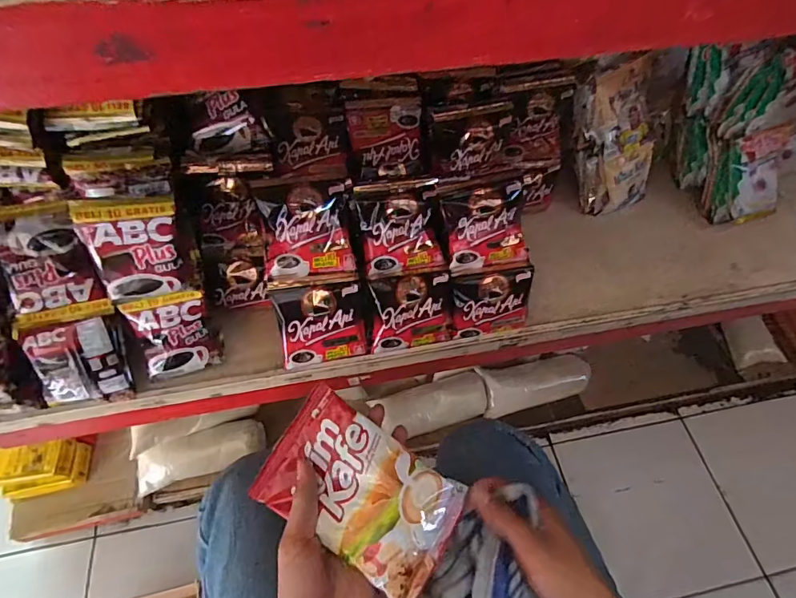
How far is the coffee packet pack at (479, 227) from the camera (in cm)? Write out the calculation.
Opposite edges: (478, 186), (491, 268)
Actual span ≈ 8.7 cm
Apparent span = √((491 − 478)² + (268 − 186)²) = 83 px
Focal length ≈ 450 px
Distance = focal length × actual span / apparent span = 450 × 8.7 / 83 = 47.2 cm
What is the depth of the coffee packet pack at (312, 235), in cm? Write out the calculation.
Opposite edges: (296, 183), (310, 282)
Actual span ≈ 9.7 cm
Apparent span = √((310 − 296)² + (282 − 183)²) = 100 px
Distance = focal length × actual span / apparent span = 450 × 9.7 / 100 = 43.6 cm
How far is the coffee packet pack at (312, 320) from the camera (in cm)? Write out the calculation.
Opposite edges: (279, 328), (362, 312)
Actual span ≈ 9.0 cm
Apparent span = √((362 − 279)² + (328 − 312)²) = 85 px
Distance = focal length × actual span / apparent span = 450 × 9.0 / 85 = 47.6 cm
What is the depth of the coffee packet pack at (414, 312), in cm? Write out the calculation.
Opposite edges: (408, 274), (408, 348)
Actual span ≈ 8.1 cm
Apparent span = 348 − 274 = 74 px
Distance = focal length × actual span / apparent span = 450 × 8.1 / 74 = 49.3 cm
